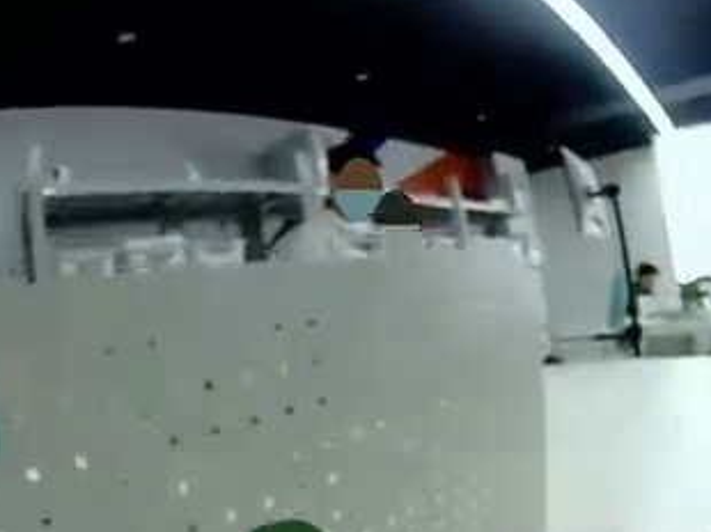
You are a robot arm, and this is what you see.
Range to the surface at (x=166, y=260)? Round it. 211 centimetres
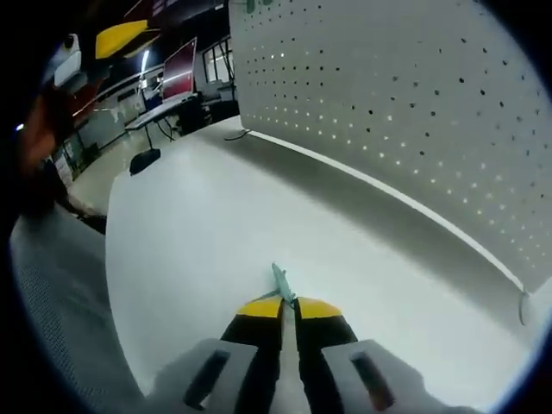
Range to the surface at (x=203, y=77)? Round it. 399 centimetres
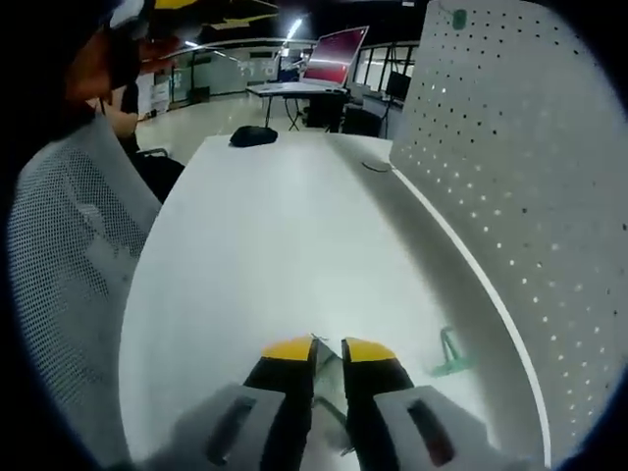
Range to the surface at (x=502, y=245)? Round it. 17 centimetres
